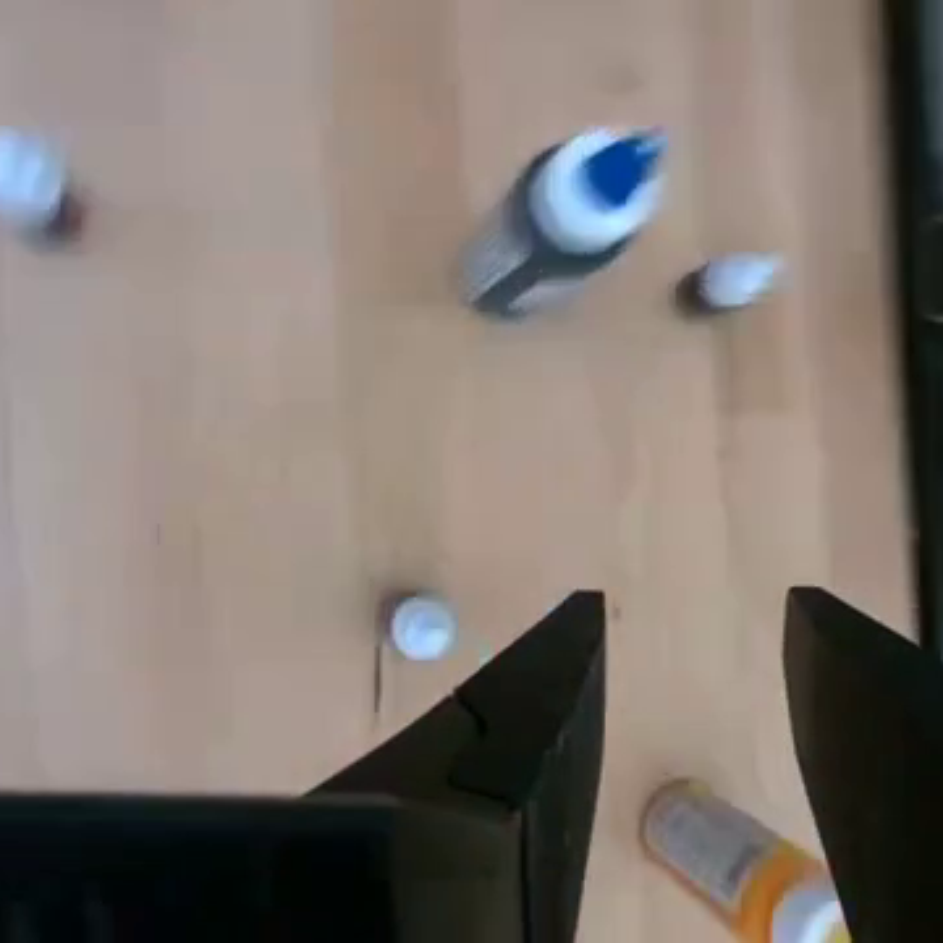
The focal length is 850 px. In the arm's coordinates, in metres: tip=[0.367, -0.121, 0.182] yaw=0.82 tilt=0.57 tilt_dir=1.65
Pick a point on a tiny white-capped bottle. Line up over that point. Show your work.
Tiny white-capped bottle: pixel (423, 627)
Where the gripper would land: (398, 571)
Offset right in the picture ≈ 0.001 m
Offset up in the picture ≈ -0.016 m
Picture right, in the arm's axes = (cos(yaw), sin(yaw)) = (cos(0.82), sin(0.82)) = (0.682, 0.731)
Picture up, in the arm's axes = (-sin(yaw), cos(yaw)) = (-0.731, 0.682)
Move = offset right × picture right + offset up × picture up = 0.001 × (0.682, 0.731) + (-0.016) × (-0.731, 0.682) = (0.012, -0.010) m
Target = tip + move = (0.367, -0.121) + (0.012, -0.010) = (0.379, -0.131) m
Length of the move = √(0.012² + (-0.010)²) = 0.016 m
Lined up before the move (within 0.02 m)? 0.016 < 0.02, so yes
